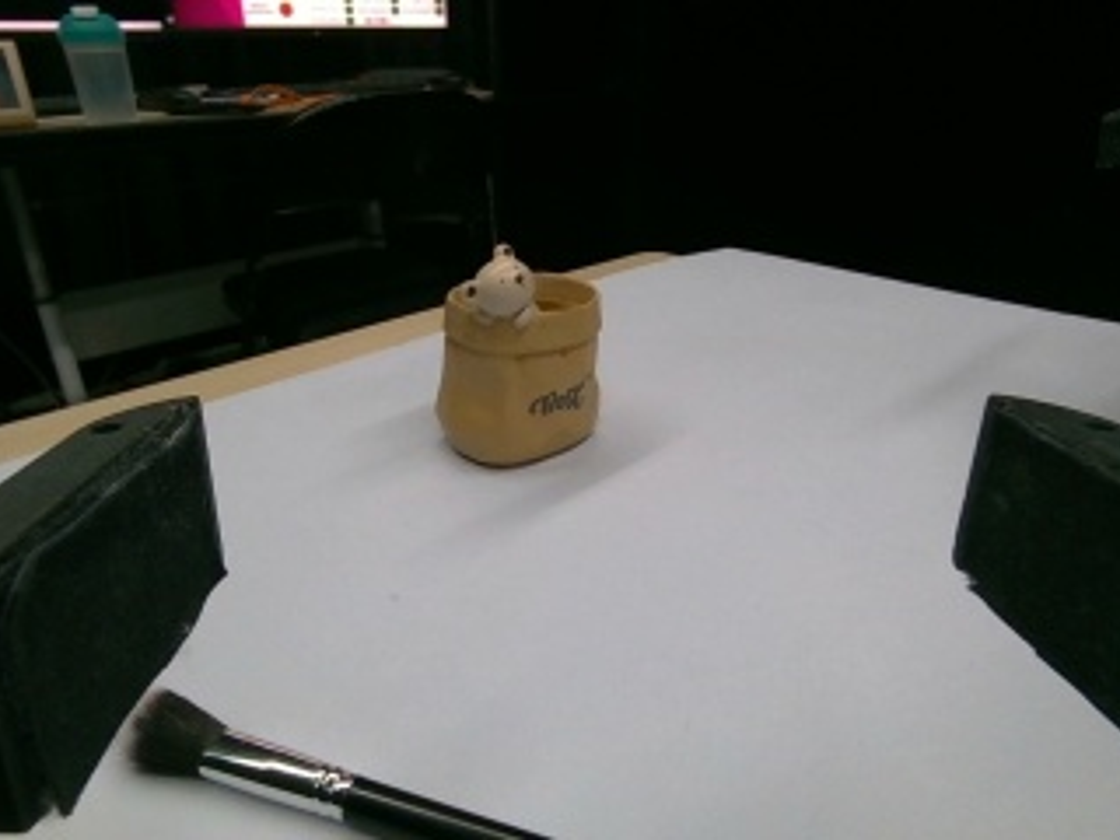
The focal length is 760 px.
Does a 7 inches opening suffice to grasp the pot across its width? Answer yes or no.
Yes
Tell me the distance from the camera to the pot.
Around 13.9 inches
